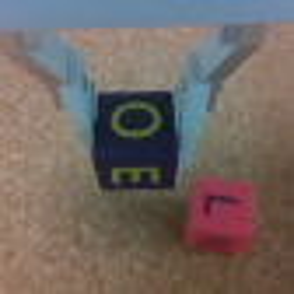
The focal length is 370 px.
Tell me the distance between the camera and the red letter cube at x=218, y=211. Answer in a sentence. The estimated depth of the red letter cube at x=218, y=211 from the camera is 211 mm.
